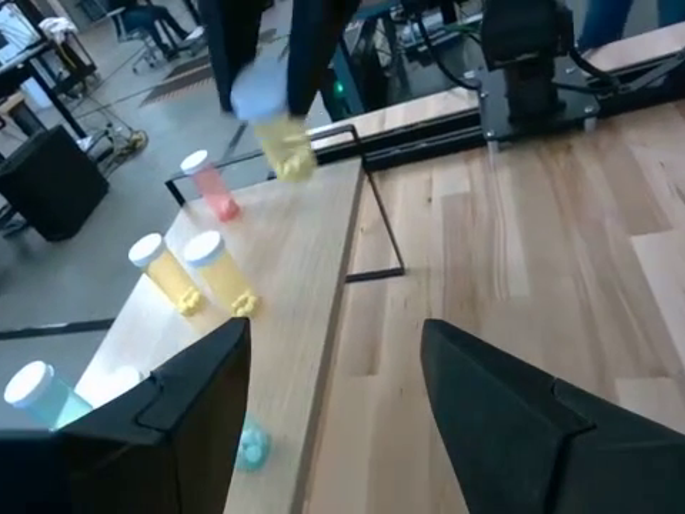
Plotting raw top-origin pixel (x, y) centers on a standard y-up chart, which point sits nearer the chart's bottom, the pink bottle at column 196, row 166 or the yellow bottle at column 151, row 257?
Answer:
The pink bottle.
If the yellow bottle at column 151, row 257 slid a bit rightward in the camera's view, would the room between it and the gripper become larger or smaller?
Answer:
Smaller.
